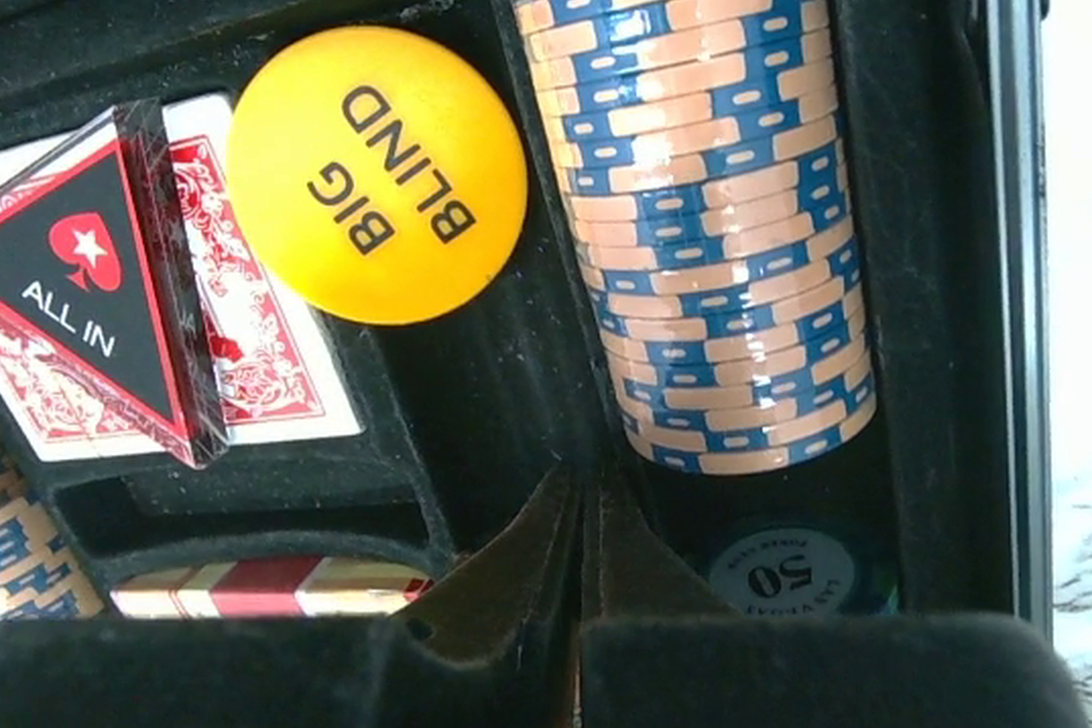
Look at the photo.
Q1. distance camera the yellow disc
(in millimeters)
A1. 129 millimetres

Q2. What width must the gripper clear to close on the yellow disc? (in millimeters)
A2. 48 millimetres

